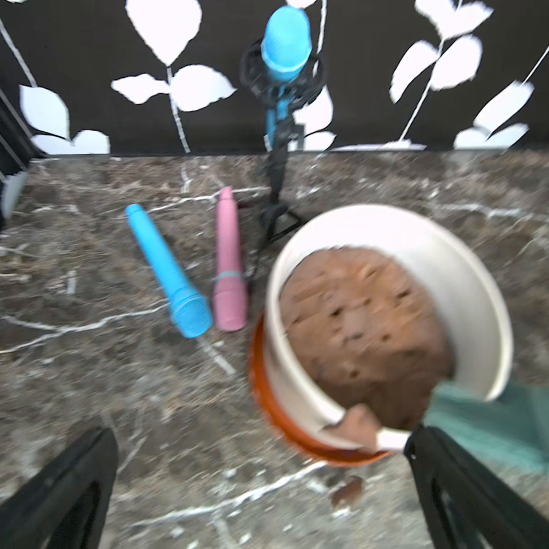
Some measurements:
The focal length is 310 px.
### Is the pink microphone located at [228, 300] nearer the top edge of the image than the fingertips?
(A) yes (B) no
A

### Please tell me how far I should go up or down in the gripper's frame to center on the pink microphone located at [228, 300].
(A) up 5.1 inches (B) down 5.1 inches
B

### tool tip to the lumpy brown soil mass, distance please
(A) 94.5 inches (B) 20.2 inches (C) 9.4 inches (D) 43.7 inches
C

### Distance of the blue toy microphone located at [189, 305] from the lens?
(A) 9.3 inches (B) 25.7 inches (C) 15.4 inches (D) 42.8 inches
C

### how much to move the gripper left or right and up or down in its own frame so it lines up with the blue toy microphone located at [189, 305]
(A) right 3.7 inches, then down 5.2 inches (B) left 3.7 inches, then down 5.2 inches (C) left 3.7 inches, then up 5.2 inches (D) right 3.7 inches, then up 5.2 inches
B

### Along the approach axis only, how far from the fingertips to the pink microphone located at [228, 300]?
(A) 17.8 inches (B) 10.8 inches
B

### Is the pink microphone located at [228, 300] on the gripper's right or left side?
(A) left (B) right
A

